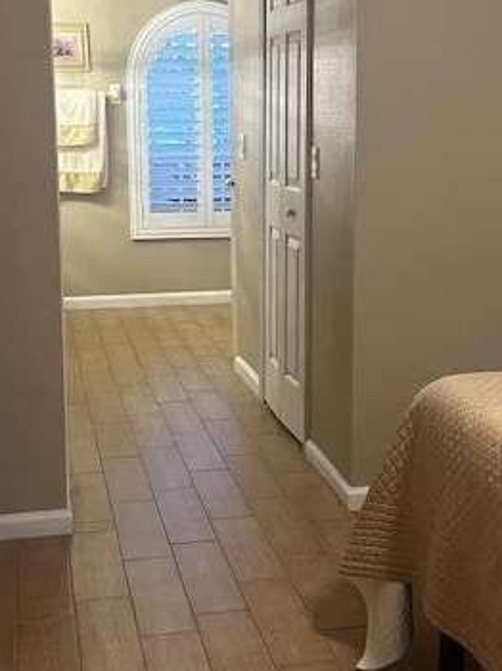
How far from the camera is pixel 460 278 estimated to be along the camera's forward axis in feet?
12.0

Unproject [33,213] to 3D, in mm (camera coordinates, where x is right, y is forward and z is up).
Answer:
(-674, 3428, 379)

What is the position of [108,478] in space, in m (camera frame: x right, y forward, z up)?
(-0.53, 4.14, -0.53)

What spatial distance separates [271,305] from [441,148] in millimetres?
1477

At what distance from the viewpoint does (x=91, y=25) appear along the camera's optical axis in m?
7.14

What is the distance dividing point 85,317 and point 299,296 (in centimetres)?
319

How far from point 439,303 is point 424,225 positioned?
0.27 metres

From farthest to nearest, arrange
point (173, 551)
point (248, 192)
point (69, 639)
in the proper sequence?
point (248, 192) > point (173, 551) > point (69, 639)

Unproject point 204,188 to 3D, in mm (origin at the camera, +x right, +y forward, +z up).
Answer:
(-319, 7517, 1006)

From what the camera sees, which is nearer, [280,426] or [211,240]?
[280,426]

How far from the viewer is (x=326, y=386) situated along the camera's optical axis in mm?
4006

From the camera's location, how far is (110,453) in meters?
4.44

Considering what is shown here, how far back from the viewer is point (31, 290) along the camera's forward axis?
3467mm

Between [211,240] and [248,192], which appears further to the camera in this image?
[211,240]

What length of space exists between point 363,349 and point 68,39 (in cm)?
426

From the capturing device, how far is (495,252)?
3655mm

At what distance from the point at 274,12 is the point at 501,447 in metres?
2.78

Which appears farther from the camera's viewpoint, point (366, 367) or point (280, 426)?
point (280, 426)

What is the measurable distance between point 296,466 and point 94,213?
361 centimetres

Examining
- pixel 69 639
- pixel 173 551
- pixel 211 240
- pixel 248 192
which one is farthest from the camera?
pixel 211 240

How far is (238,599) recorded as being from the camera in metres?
3.13

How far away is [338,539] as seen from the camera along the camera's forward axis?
3528 mm

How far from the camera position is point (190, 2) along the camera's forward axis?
7.25m
